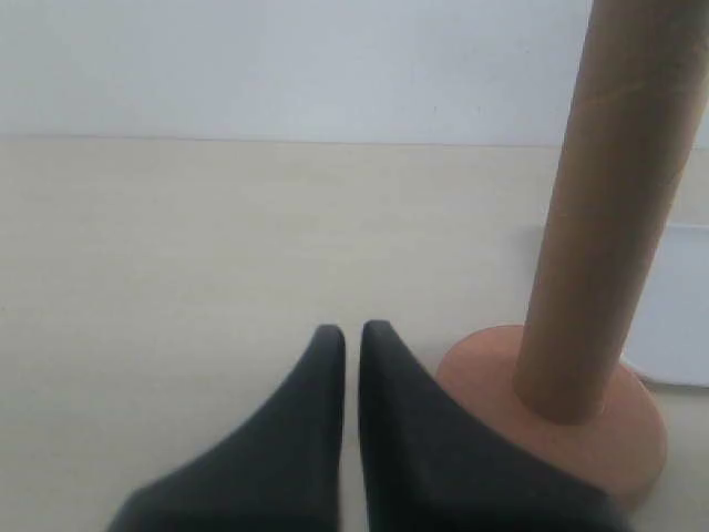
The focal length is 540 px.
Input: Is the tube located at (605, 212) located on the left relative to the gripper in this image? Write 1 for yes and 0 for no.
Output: 0
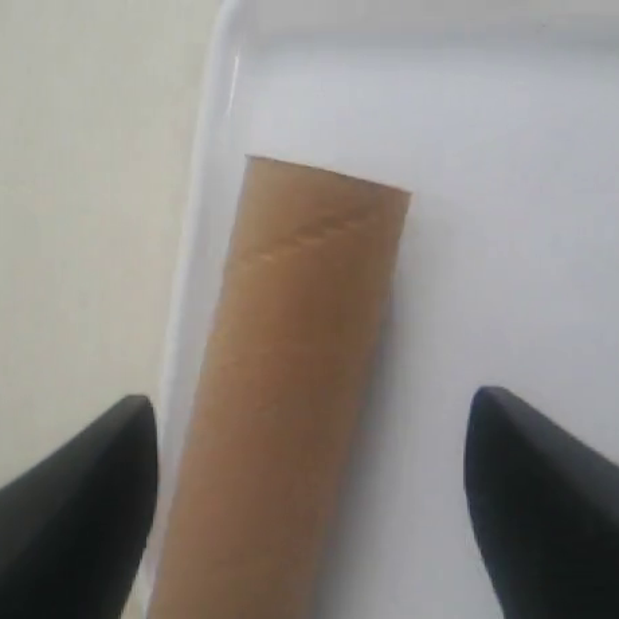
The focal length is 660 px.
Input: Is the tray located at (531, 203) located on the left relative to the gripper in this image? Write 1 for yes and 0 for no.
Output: 0
